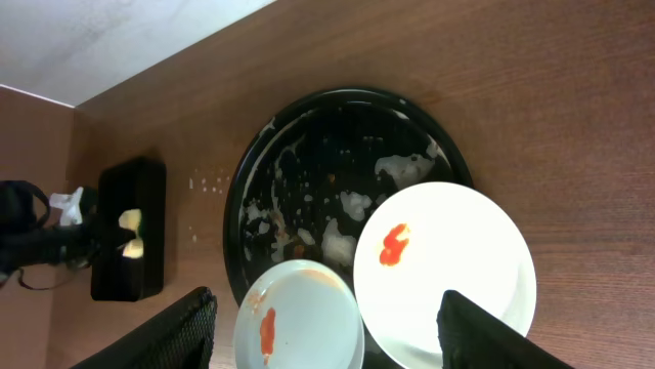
Would rotating the camera to the left push the white plate at <465, 254> further from the centre of view?
Yes

If the image were rotated 180 degrees, which side would the white plate at <465, 254> be on, right or left?
Left

